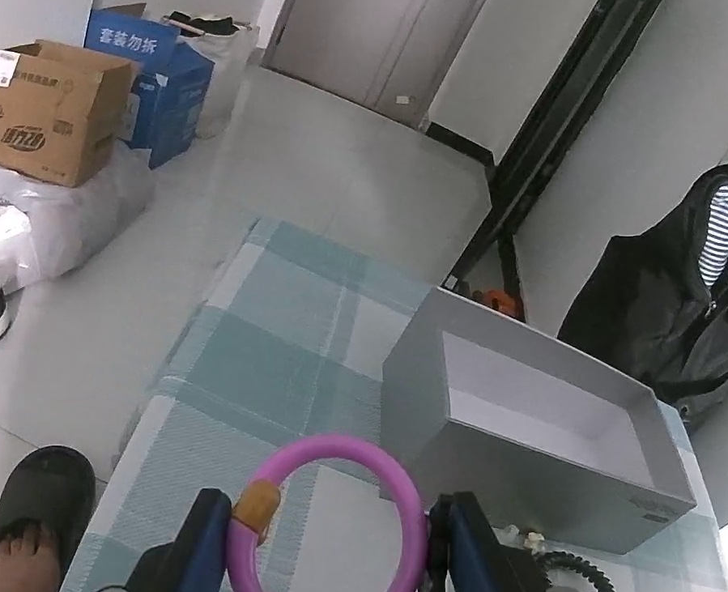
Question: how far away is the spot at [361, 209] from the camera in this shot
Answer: It's 1.45m away.

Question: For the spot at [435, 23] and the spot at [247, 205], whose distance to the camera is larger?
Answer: The spot at [435, 23], I'd say.

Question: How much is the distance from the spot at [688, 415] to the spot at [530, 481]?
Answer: Roughly 0.40m in a straight line.

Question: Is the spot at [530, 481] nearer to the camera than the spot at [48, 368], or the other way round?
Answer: Looks like the spot at [530, 481].

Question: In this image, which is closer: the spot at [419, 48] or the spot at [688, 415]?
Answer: That would be the spot at [688, 415].

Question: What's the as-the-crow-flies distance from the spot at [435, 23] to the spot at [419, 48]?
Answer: About 0.15m.

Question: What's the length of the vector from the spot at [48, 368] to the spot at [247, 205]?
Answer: Just about 0.69m.

